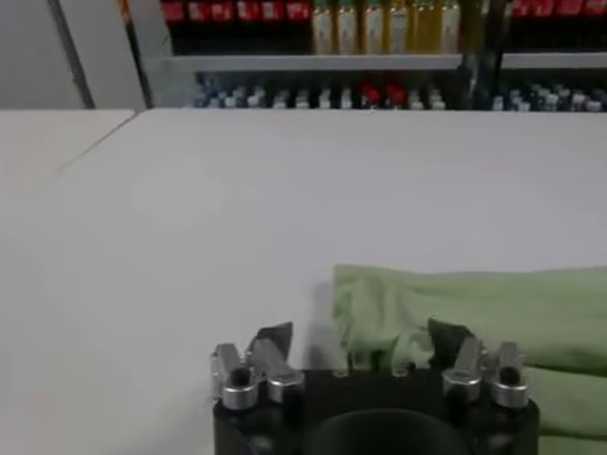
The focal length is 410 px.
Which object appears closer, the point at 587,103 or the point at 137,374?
the point at 137,374

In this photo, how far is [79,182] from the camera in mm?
437

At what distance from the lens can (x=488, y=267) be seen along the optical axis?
295mm

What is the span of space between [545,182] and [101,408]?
41.5cm

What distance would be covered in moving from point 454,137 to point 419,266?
25.2 cm

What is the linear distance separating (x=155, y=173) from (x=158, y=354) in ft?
0.805

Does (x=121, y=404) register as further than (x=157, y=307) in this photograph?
No

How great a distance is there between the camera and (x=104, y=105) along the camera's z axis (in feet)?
6.621

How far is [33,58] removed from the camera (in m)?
1.925

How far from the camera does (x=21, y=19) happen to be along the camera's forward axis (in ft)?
6.027

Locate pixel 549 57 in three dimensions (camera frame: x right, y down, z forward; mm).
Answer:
(703, -486, 1111)

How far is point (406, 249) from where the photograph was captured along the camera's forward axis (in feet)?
1.047

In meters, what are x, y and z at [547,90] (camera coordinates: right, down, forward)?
(0.773, -0.434, 1.234)

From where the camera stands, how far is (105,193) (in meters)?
0.415

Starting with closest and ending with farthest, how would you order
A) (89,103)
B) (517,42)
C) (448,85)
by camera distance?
(517,42) → (448,85) → (89,103)

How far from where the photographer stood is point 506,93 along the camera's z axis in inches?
52.27

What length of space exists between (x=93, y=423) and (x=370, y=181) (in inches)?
11.88

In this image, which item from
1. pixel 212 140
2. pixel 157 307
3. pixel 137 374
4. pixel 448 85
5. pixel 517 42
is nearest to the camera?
pixel 137 374

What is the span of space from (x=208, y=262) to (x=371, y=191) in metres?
0.171

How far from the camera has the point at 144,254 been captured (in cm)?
33.2

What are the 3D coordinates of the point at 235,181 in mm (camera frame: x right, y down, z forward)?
(-68, -47, 425)

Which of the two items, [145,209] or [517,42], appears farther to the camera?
[517,42]

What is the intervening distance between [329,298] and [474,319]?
0.095 meters
